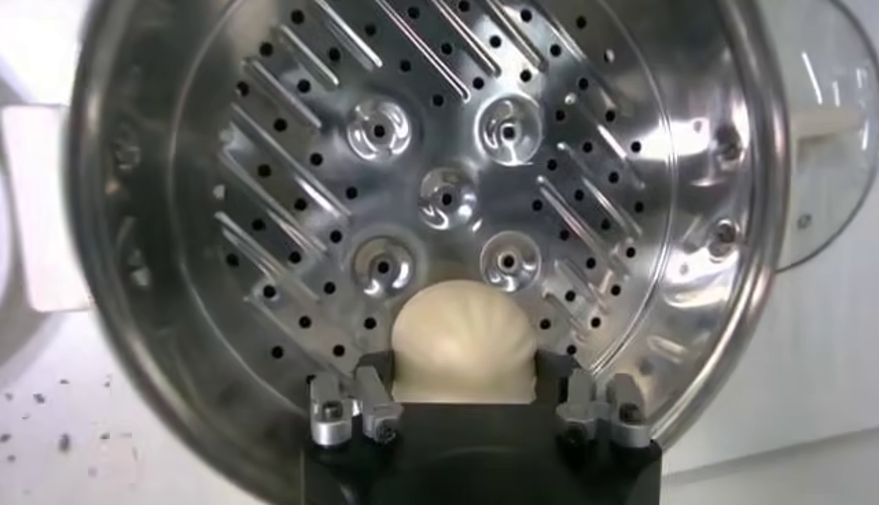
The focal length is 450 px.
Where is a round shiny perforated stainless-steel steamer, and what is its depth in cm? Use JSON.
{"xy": [337, 153], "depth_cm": 22.8}
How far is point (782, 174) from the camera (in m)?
0.21
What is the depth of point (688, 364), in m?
0.22
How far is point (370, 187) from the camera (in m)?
0.23
